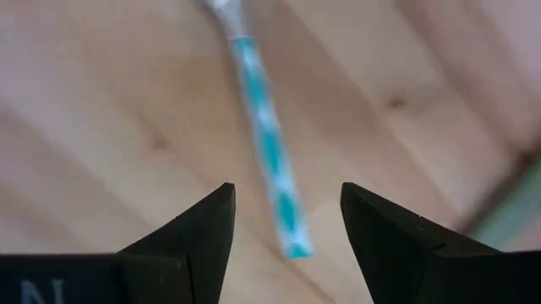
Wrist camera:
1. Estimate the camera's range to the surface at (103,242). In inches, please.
Approximately 6.7 in
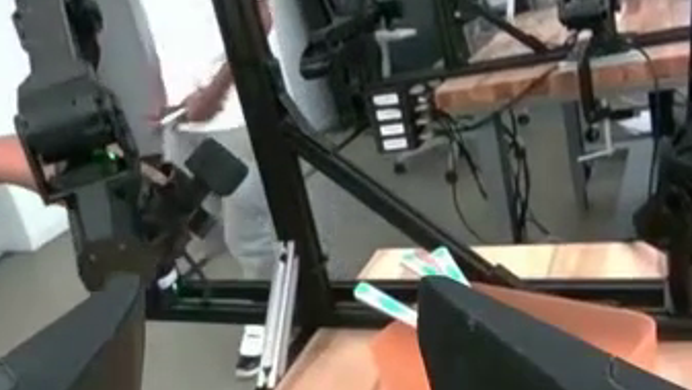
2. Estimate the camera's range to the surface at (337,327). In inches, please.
Approximately 29.3 in
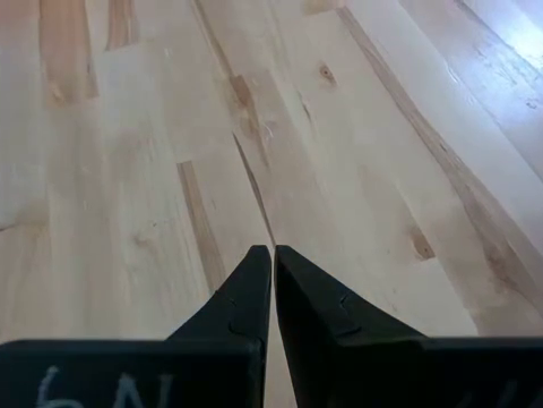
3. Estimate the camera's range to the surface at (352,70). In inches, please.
Approximately 11.2 in
